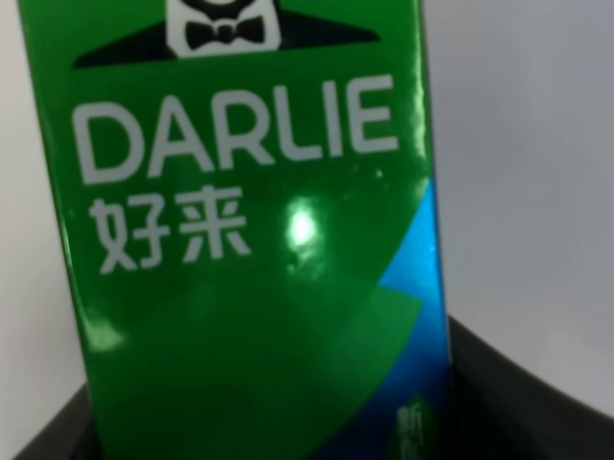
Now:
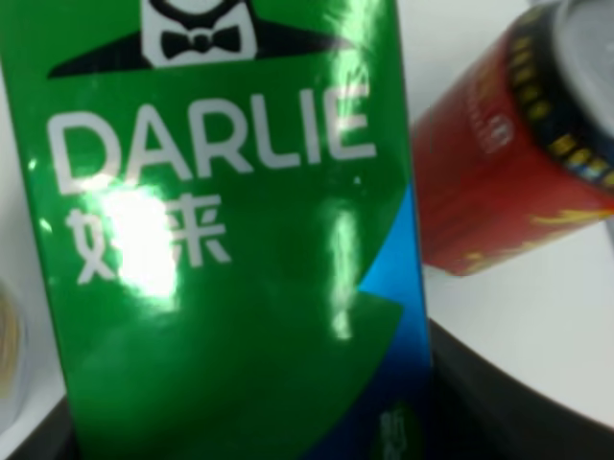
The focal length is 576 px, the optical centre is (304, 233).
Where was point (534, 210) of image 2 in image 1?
hidden
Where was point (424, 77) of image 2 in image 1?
hidden
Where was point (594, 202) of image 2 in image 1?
hidden
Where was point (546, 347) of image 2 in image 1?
hidden
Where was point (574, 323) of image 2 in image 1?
hidden
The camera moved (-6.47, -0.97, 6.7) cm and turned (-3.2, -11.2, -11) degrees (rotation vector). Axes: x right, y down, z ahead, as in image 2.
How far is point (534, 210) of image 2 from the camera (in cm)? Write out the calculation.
In image 1: hidden, so can't triangulate
Estimated depth ~ 21.8 cm
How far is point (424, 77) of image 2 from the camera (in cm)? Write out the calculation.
In image 1: hidden, so can't triangulate
Estimated depth ~ 34.4 cm
